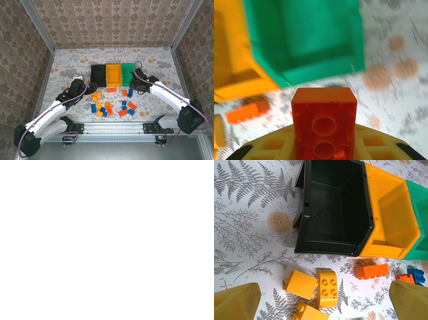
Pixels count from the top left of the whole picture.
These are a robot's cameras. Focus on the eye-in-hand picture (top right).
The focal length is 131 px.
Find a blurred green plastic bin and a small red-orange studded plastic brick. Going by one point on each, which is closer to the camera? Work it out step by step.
Blurred green plastic bin: at (304, 40), depth ~ 21.1 cm
Small red-orange studded plastic brick: at (323, 123), depth ~ 6.6 cm
Comparison: 6.6 < 21.1
Answer: small red-orange studded plastic brick
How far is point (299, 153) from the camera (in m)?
0.068
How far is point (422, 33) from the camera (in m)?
0.176
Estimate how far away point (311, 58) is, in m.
0.209
